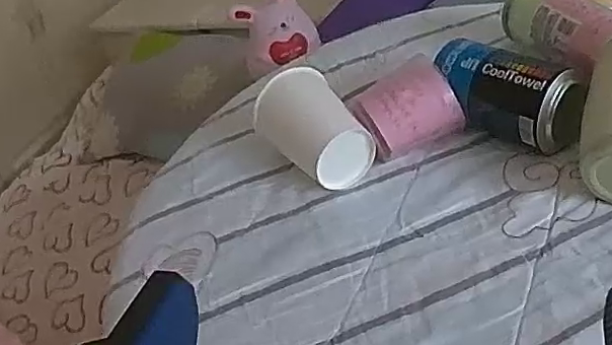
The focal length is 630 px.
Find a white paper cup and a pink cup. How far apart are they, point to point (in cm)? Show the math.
White paper cup: pixel (299, 113), depth ~ 47.6 cm
Pink cup: pixel (411, 108), depth ~ 47.1 cm
Gap in the image plane ~ 8.6 cm
Depth gap = 47.6 - 47.1 = 0.5 cm
Distance = sqrt(gap in the image plane**2 + depth gap**2) = sqrt(8.6**2 + 0.5**2) = 8.6 cm
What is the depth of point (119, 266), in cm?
45.5
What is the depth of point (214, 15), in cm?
153.5
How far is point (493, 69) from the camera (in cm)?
46.1
